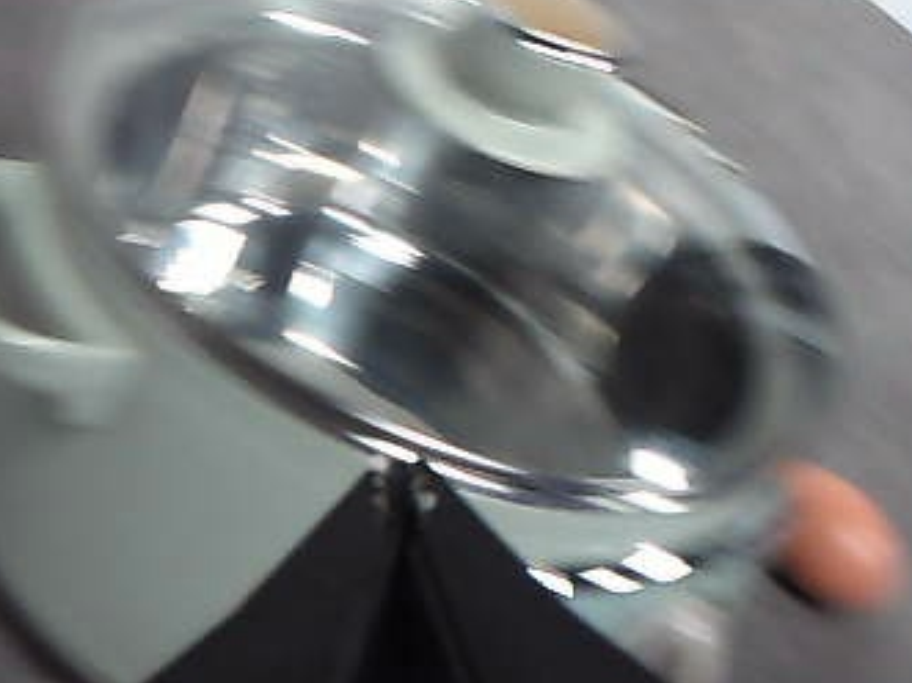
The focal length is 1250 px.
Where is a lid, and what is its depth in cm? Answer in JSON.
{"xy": [635, 290], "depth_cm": 43.3}
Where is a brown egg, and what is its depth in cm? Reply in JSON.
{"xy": [841, 552], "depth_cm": 47.3}
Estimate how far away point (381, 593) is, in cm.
10.6
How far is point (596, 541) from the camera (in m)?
0.273
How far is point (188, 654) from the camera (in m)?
0.090
